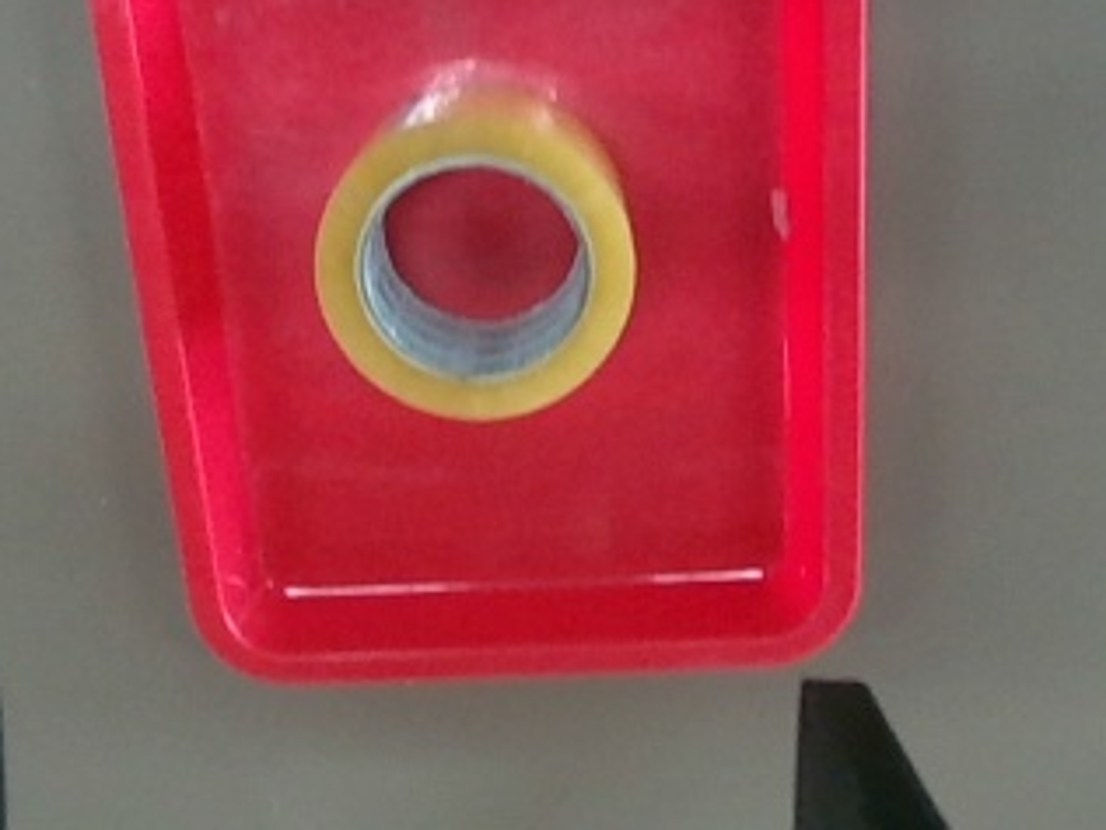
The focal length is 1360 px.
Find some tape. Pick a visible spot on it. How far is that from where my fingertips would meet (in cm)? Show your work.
Where the fingertips would meet: at (413, 712), depth ≈ 16.4 cm
Tape: at (442, 362), depth ≈ 49.4 cm
Ahead = object depth − fingertip depth = 49.4 − 16.4 = 33.0 cm
Right of the fingertips ≈ -1.1 cm
Down from the fingertips ≈ -0.8 cm
Distance = √(ahead² + right² + down²) = √(33.0² + (-1.1)² + (-0.8)²) = 33.0 cm
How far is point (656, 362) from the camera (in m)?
0.531
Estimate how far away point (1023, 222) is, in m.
0.508
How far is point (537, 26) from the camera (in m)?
0.494
